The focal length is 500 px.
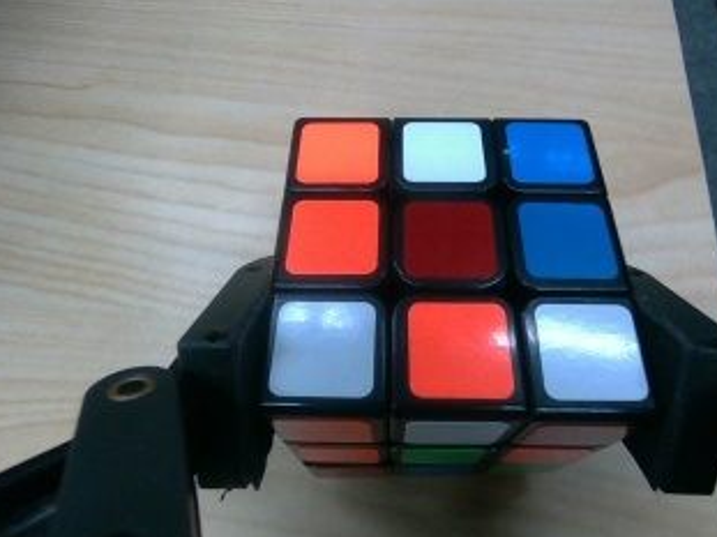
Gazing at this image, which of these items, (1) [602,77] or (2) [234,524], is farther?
(1) [602,77]

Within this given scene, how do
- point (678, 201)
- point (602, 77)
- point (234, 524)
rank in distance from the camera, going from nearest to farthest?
point (234, 524) → point (678, 201) → point (602, 77)

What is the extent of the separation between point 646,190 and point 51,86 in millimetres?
221

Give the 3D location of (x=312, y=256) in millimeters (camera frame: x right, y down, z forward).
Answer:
(-7, -2, 82)

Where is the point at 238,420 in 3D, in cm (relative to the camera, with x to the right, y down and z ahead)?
(-1.6, 2.1, 7.0)

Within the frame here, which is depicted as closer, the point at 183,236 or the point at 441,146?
the point at 441,146

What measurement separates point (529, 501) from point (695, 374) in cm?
6.9

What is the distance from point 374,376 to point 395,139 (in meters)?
0.046

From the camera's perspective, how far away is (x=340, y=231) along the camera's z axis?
0.084 metres

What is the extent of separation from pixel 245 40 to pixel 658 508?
0.694ft

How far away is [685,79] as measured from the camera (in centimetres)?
18.2

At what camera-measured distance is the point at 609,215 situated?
8.2cm

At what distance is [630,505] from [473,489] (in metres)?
0.038

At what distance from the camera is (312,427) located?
2.89 inches

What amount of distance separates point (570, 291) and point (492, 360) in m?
0.017

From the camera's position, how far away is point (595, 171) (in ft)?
0.285

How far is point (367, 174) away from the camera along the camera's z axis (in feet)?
0.294

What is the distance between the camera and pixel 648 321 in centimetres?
7.2

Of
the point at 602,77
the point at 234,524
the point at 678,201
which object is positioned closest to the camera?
the point at 234,524

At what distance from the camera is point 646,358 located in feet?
0.228

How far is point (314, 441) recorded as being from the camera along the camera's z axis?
0.080m

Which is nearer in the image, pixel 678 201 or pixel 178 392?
pixel 178 392

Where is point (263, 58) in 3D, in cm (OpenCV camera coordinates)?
(-3.7, -8.3, 20.0)
